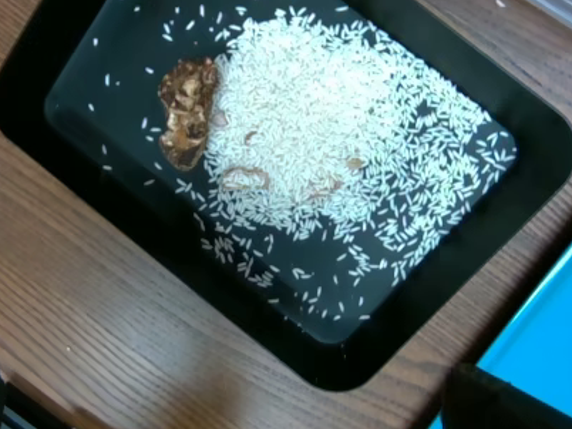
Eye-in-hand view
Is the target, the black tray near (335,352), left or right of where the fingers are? Right.
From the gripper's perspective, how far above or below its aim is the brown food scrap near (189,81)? 28 millimetres up.
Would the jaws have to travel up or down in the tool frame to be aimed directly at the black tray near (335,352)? Down.
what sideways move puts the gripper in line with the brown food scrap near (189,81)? 19 millimetres to the left.
